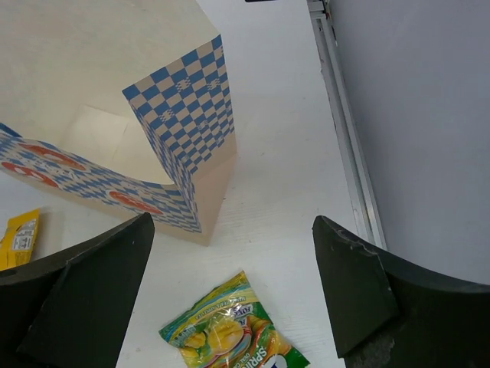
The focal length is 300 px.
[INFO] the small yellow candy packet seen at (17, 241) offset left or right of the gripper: Left by 0.300 meters.
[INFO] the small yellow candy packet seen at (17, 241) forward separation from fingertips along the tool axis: 0.112 meters.
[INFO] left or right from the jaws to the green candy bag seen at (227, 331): Left.
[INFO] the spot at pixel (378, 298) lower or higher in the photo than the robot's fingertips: Lower.
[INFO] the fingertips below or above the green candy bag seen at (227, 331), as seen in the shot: Above.
